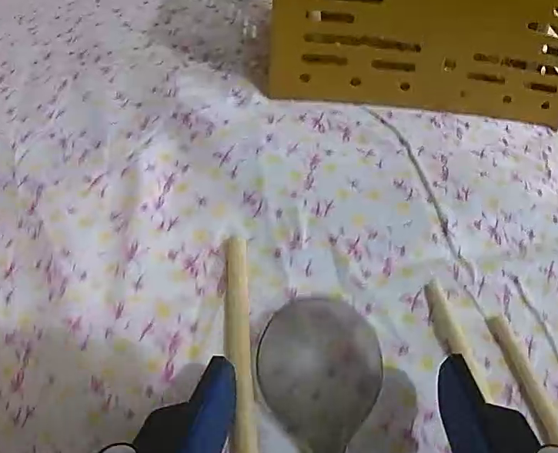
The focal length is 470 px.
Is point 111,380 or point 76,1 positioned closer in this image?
point 111,380

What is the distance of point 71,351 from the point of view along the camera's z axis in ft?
0.445

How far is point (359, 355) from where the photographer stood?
13.1 centimetres

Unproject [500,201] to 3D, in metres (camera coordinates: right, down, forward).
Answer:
(0.089, -0.011, 0.178)

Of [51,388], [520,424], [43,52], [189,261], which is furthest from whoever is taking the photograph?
[43,52]

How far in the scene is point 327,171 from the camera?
18.3cm

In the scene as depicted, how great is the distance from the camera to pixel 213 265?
0.512 feet

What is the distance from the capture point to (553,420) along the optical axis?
0.123 metres

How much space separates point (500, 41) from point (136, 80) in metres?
0.167

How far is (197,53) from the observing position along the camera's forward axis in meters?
0.227

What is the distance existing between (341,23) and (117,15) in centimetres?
14.6

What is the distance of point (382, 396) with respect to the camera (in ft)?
0.432

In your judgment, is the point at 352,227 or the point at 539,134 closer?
the point at 352,227

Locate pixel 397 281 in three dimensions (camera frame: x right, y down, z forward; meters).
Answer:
(0.040, 0.018, 0.156)

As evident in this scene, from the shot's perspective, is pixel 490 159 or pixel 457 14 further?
pixel 490 159

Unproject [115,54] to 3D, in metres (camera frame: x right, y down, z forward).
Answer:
(-0.086, -0.089, 0.226)

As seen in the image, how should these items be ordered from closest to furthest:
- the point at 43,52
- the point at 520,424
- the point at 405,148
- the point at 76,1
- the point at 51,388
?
the point at 520,424 → the point at 51,388 → the point at 405,148 → the point at 43,52 → the point at 76,1

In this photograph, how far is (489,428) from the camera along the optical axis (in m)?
0.080

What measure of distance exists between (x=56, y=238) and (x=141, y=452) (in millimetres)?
105

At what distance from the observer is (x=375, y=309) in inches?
5.86

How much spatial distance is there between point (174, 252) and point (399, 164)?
0.095 meters

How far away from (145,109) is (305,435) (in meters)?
0.150

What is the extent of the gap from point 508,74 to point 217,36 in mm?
148
